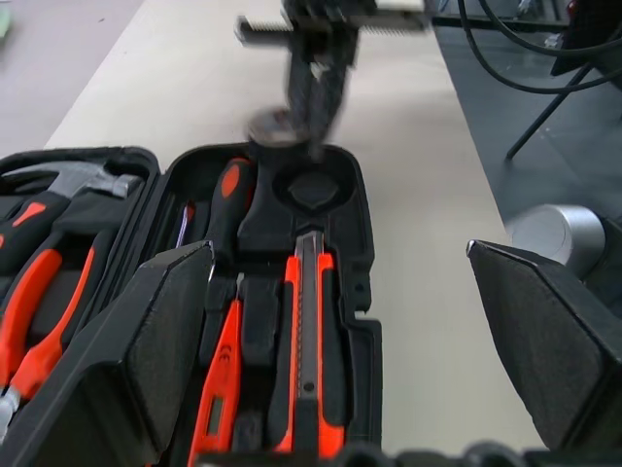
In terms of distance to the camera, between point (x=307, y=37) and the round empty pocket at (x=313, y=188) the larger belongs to the round empty pocket at (x=313, y=188).
